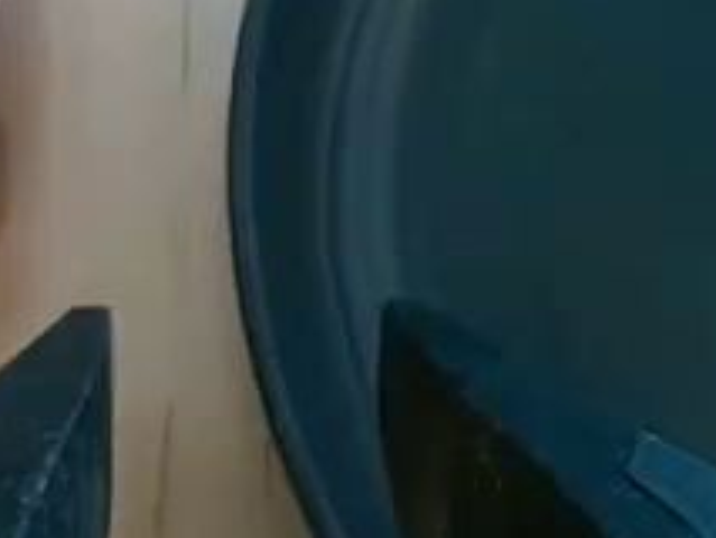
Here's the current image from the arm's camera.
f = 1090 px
Q1. How far away does the spot at (643, 179) sit from the point where this was shot (inches)?
A1. Maybe 6.4 inches.

Q2. dist the spot at (401, 102) to the spot at (643, 179) (inches)?
A2. Around 1.4 inches.

Q3. Hey, which is nearer the camera, the spot at (391, 52) or the spot at (65, 458)?
A3. The spot at (65, 458), by the look of it.

Q4. what depth is the spot at (630, 226) at
Report lengths in inches.
A4. About 6.3 inches.

Q5. camera to the spot at (371, 263) distance pls
Report lengths in inches.
A5. That's 5.9 inches.

Q6. Along the viewing direction, how far away is the spot at (401, 102) (inches)?
A6. I'd estimate 6.0 inches.

Q7. Calculate the distance from the spot at (371, 263) to the spot at (331, 361). Report lengths in inches.
A7. About 0.6 inches apart.

